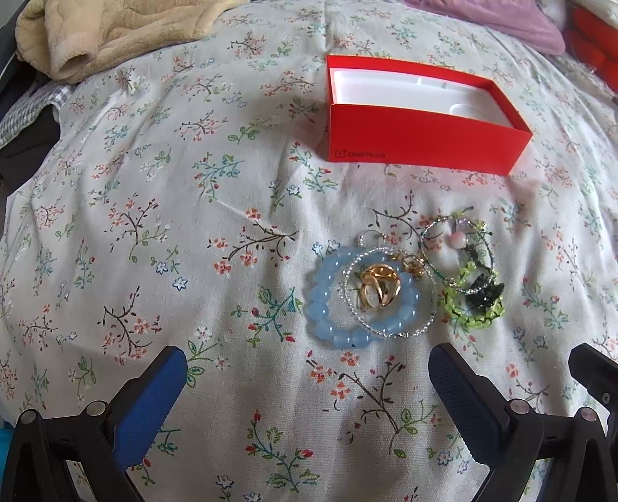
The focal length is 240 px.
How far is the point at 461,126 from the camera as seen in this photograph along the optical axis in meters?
0.181

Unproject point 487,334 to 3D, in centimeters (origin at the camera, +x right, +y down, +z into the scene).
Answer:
(11.7, 4.9, 15.6)

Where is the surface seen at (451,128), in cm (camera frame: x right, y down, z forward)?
(11.0, -10.2, 18.4)

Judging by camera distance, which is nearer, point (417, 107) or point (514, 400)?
point (514, 400)

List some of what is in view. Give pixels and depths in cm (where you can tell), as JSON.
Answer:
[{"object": "open red box", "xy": [420, 145], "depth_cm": 20.4}, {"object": "pale blue bead bracelet", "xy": [328, 304]}, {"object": "pink bead", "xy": [457, 239], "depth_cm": 18.6}, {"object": "floral bedspread", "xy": [162, 216], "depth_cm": 20.3}, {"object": "lime-green bead bracelet", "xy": [476, 319]}]

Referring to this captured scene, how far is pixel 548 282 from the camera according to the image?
166 mm

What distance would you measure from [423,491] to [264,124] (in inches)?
12.00

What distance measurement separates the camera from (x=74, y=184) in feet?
0.822

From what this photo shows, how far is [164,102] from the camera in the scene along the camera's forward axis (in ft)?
0.961

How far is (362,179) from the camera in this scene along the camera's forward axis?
0.711 ft

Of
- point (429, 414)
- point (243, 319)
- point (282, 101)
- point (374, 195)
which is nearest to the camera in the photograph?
point (429, 414)

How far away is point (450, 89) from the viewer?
22.3 cm

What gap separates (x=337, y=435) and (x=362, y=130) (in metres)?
0.204

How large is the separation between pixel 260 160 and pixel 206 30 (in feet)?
1.112

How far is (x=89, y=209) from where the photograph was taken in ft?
0.728

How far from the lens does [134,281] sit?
0.176 metres

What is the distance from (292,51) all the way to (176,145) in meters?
0.225

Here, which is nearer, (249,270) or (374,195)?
(249,270)
